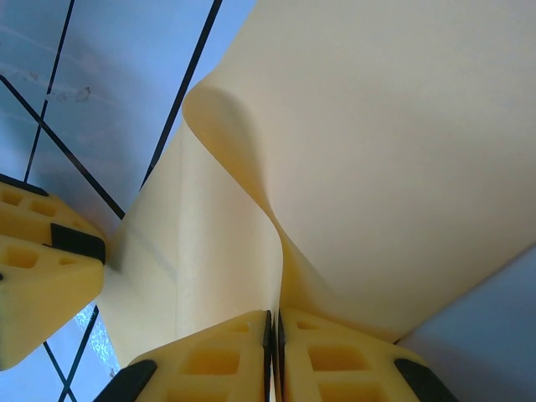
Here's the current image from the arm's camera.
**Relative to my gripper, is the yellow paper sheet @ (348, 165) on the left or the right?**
right

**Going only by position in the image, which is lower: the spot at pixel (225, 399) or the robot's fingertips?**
the spot at pixel (225, 399)

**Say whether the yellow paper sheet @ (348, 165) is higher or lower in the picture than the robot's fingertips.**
higher

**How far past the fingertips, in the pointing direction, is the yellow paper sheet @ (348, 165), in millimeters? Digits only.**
12

